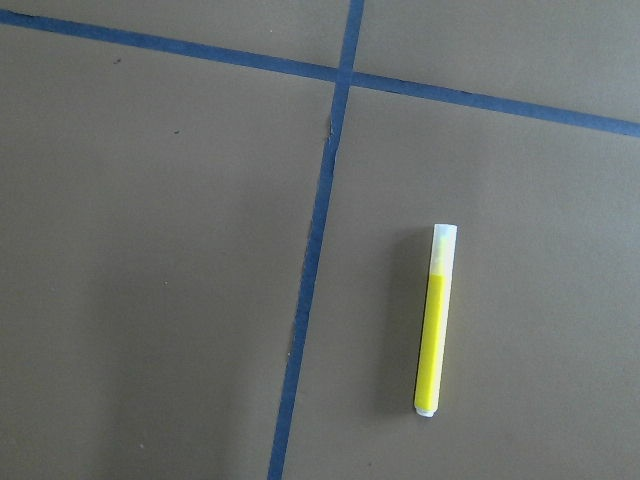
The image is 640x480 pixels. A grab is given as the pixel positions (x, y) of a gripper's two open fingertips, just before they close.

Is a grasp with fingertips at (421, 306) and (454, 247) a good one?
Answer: No

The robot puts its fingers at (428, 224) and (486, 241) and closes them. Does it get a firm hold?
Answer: No

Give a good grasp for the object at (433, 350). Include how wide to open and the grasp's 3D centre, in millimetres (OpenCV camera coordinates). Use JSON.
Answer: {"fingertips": [[407, 314], [459, 320]], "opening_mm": 38, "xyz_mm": [80, 56, 329]}

